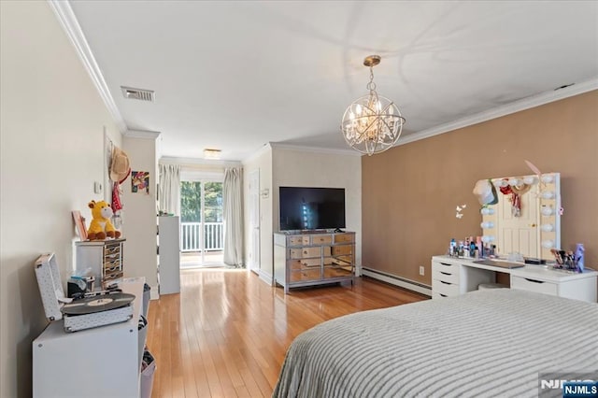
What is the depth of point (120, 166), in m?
3.023
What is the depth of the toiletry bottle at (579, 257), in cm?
251.0
